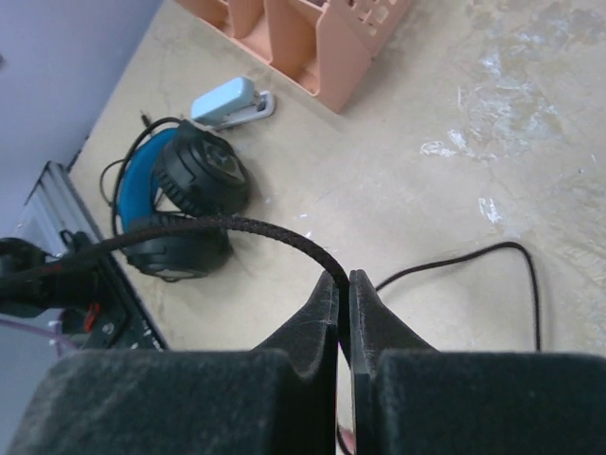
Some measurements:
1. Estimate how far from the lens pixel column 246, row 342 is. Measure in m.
0.457 m.
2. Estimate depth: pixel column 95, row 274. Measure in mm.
It's about 622 mm away.
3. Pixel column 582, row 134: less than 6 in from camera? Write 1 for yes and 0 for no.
0
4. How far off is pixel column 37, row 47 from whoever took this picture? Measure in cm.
I'd estimate 67.5 cm.
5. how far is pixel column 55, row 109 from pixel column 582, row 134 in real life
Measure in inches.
The distance is about 30.8 in.
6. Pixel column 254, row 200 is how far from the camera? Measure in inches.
It's about 19.2 in away.
